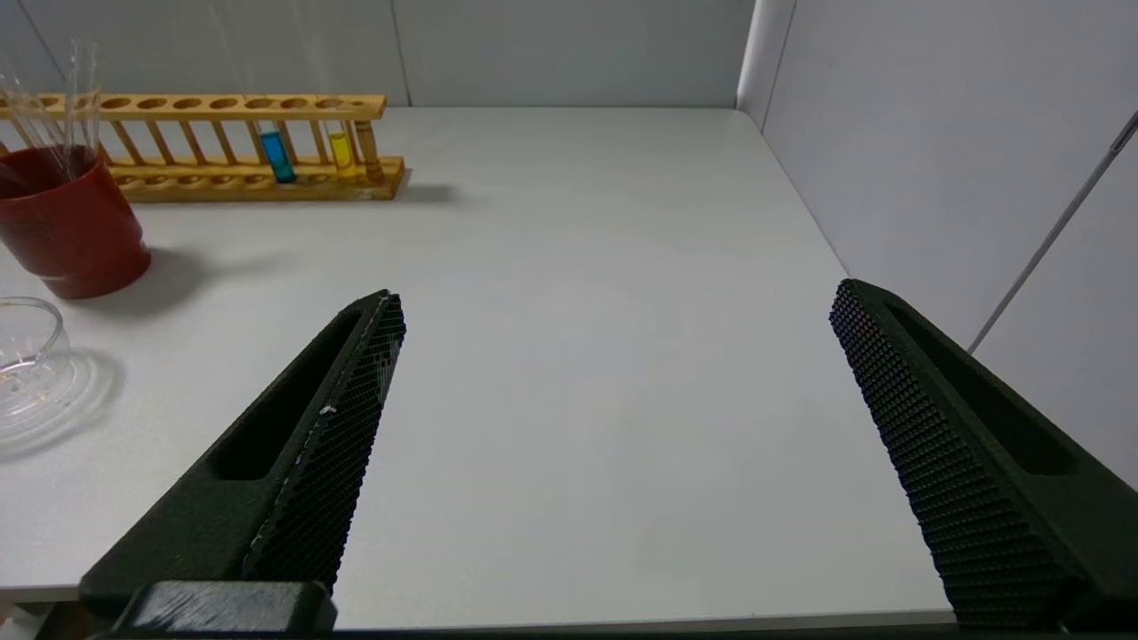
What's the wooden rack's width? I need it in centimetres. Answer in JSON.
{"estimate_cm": 9.0}
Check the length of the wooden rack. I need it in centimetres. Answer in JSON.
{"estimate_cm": 24.2}
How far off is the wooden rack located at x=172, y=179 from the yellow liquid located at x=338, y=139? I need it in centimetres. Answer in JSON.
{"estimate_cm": 15.9}
